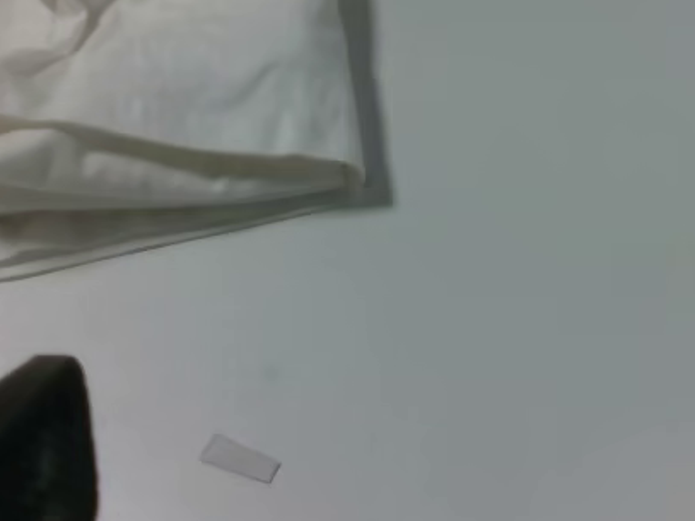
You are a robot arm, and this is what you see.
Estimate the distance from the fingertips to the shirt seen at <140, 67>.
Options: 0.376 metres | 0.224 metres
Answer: 0.376 metres
